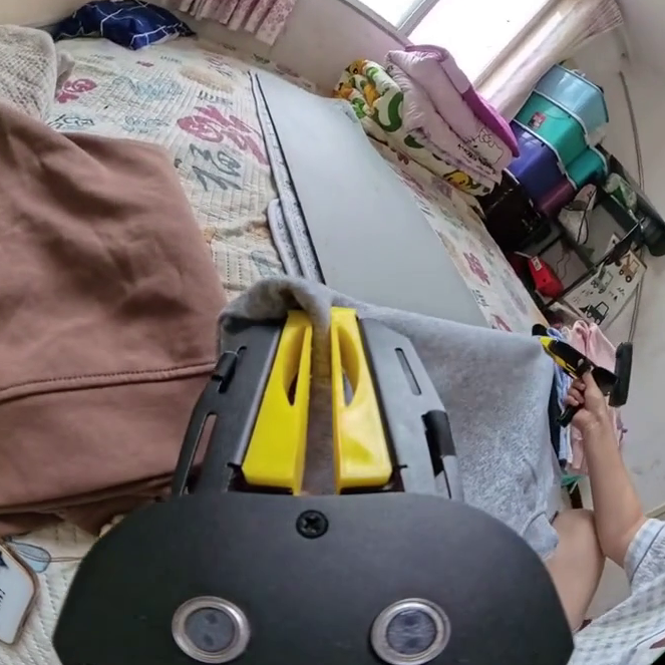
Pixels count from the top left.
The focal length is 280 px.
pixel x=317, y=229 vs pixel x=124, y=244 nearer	Pixel x=124, y=244.
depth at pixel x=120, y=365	6.9 inches.
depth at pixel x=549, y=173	62.5 inches.
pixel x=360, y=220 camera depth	21.4 inches.
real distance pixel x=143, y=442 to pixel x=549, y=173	104.0 inches.
